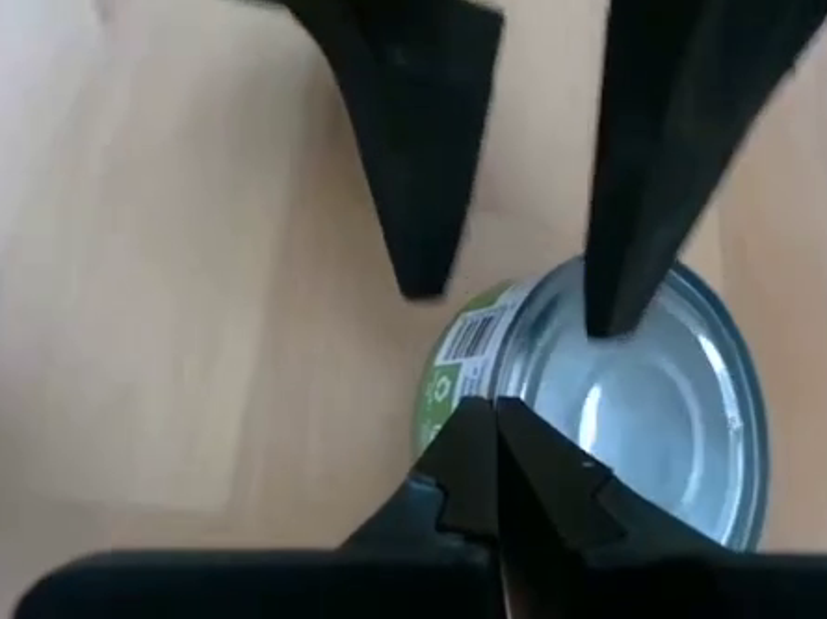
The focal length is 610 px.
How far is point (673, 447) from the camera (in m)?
0.133
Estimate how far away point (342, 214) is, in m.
0.180
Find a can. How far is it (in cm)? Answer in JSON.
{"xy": [647, 395], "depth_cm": 13.4}
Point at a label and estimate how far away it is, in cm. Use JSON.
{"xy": [489, 324], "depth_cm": 12.8}
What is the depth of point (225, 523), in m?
0.151
